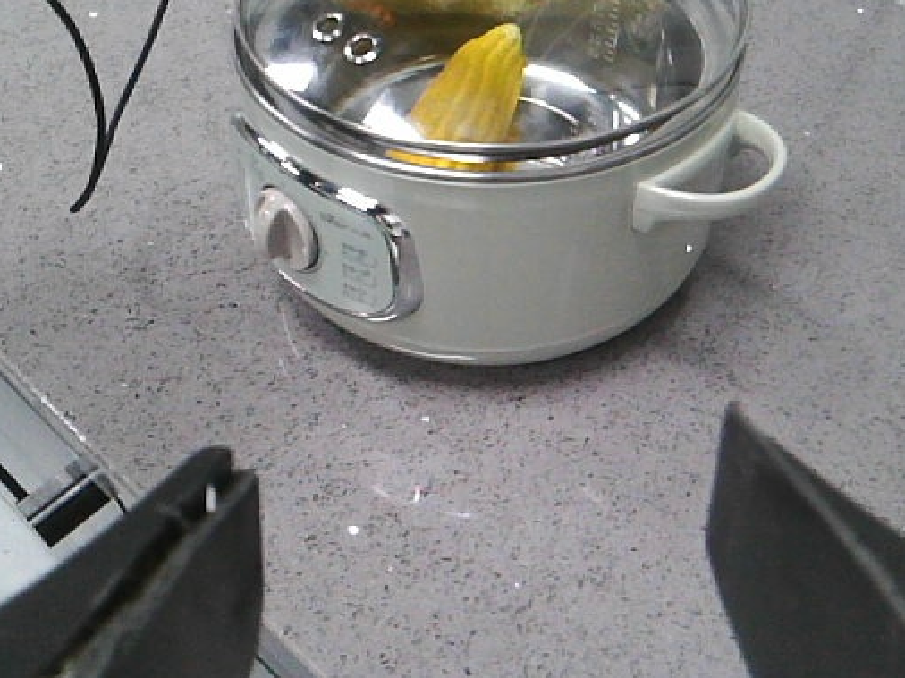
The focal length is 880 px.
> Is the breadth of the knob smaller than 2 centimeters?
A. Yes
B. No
B. No
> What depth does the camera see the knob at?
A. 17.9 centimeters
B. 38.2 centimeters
B. 38.2 centimeters
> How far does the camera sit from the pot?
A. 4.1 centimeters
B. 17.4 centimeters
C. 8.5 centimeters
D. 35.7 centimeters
D. 35.7 centimeters
